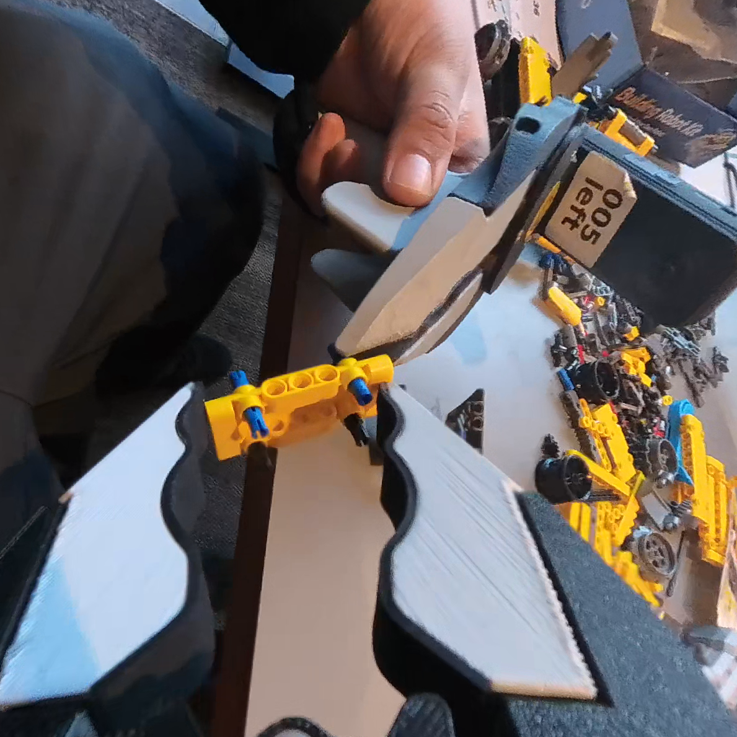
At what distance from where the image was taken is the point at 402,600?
0.232 ft

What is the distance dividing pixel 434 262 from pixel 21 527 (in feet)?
0.762

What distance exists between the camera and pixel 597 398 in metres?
0.382

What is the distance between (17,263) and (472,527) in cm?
27.2

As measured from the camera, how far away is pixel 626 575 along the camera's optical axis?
13.53 inches

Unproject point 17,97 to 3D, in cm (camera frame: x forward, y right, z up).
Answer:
(26.7, -19.1, 14.4)

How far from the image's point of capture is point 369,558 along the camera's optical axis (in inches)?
9.31

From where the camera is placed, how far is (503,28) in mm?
386

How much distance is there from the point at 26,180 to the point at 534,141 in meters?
0.249

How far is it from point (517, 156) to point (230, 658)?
21.6 cm

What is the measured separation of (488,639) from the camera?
0.066 m

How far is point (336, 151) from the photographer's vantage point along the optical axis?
0.740 ft

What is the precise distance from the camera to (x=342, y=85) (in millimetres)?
245

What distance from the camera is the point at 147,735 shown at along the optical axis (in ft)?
0.158

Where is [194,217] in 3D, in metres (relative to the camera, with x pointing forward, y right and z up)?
(0.355, -0.125, 0.103)

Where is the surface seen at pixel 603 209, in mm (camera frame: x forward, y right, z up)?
(247, 99, 66)
